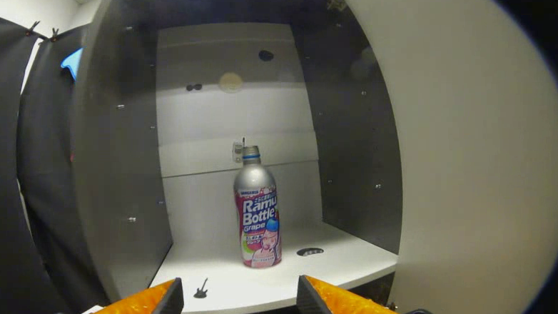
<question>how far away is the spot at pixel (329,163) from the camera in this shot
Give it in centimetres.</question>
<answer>47.0 centimetres</answer>
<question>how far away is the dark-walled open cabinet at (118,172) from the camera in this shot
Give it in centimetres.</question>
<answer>21.3 centimetres</answer>
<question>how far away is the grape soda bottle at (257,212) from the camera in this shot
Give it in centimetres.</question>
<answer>29.4 centimetres</answer>
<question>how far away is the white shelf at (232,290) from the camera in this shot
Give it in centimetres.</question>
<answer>22.1 centimetres</answer>
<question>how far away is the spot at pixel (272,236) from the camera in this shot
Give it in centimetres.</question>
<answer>30.3 centimetres</answer>
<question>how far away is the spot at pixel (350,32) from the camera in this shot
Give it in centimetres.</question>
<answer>31.6 centimetres</answer>
